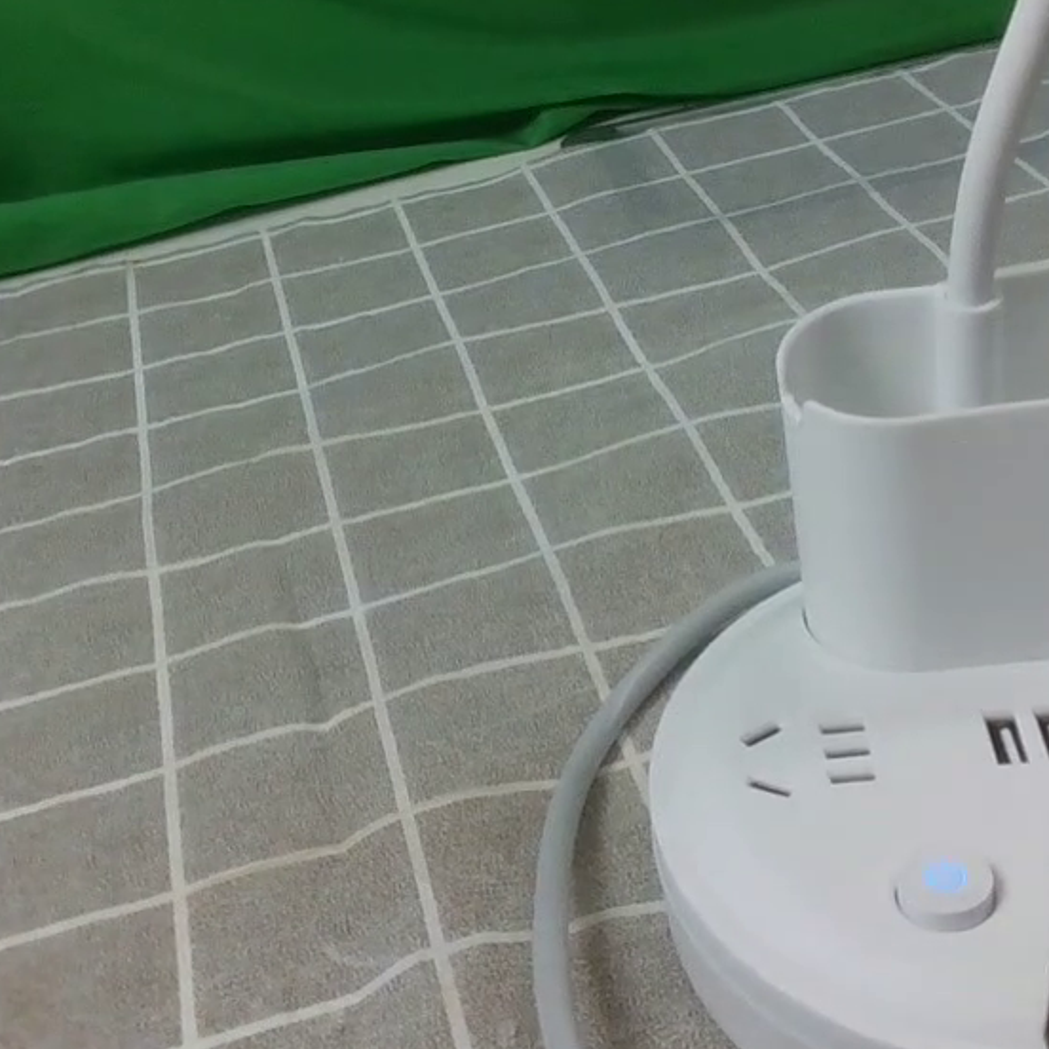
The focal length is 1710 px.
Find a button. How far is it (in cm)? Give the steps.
Pixel: (949, 880)
Edges: (896, 891), (998, 891)
Apparent size = 998 − 896 = 102 px
Actual size ≈ 1.5 cm
Distance = focal length × actual size / apparent size = 1710 × 1.5 / 102 = 25.1 cm
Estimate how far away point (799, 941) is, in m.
0.266
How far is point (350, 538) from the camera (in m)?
0.429
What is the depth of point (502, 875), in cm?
32.2
